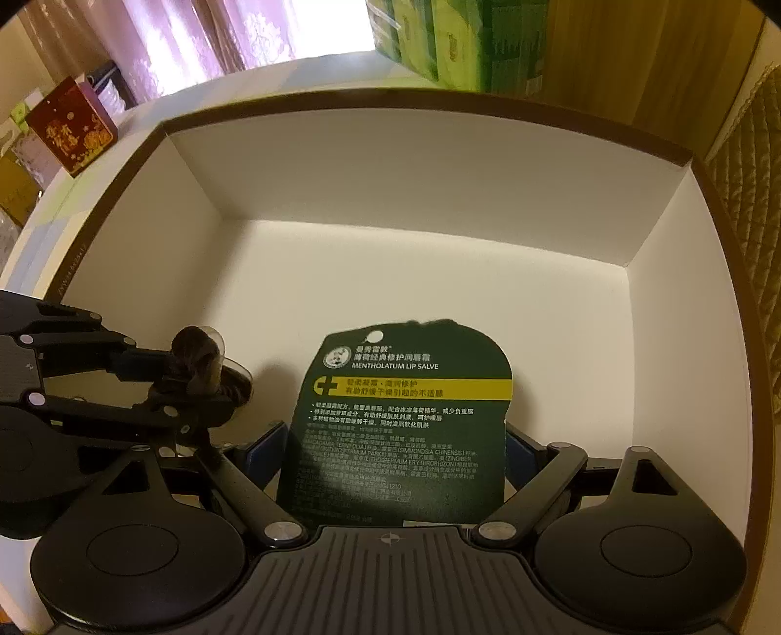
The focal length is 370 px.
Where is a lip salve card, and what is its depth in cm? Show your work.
Location: (404, 391)
Opposite edges: (291, 424), (504, 421)
Apparent size = √((504 - 291)² + (424 - 421)²) = 213 px
Real size ≈ 8.0 cm
Depth = focal length · real size / apparent size = 370 · 8.0 / 213 = 13.9 cm
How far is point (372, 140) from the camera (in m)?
0.191
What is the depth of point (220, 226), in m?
0.288
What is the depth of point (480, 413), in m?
0.126
